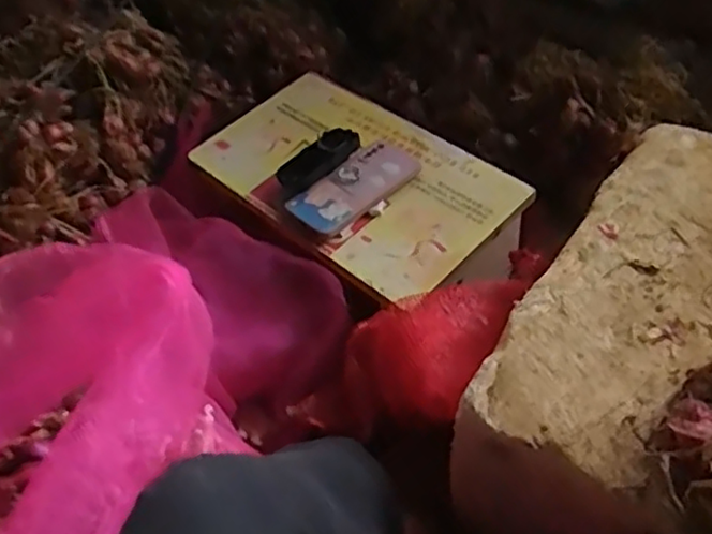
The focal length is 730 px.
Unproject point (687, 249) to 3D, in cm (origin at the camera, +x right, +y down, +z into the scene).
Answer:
(28.5, -1.5, 62.7)

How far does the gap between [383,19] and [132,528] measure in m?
1.077

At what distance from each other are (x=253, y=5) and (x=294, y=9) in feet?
0.445

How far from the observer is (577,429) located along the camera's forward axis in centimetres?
54.0

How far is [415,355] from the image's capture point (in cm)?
67.9

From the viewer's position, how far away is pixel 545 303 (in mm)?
611

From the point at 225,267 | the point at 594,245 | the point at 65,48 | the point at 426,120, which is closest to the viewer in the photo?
the point at 594,245

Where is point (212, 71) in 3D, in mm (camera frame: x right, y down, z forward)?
(-217, -296, 1105)

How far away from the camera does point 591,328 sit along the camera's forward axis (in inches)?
23.20

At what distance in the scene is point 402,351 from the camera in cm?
69.6

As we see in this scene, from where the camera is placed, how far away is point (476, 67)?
1.148m

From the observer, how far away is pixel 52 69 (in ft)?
3.196

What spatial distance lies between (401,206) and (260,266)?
0.597 ft

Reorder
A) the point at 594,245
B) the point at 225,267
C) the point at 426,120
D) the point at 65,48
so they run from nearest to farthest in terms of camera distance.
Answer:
1. the point at 594,245
2. the point at 225,267
3. the point at 65,48
4. the point at 426,120

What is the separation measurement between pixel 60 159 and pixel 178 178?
15.2 cm

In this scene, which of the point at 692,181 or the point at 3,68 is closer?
the point at 692,181

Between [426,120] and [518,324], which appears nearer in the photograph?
[518,324]

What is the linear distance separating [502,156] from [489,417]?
23.15 inches

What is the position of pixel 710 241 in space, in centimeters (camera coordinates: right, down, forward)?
(30.5, -2.2, 62.8)

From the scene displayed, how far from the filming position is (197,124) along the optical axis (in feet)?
3.314

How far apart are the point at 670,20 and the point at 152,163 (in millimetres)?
1130

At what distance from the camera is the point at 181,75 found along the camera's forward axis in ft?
3.482

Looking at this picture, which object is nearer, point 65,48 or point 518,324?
point 518,324
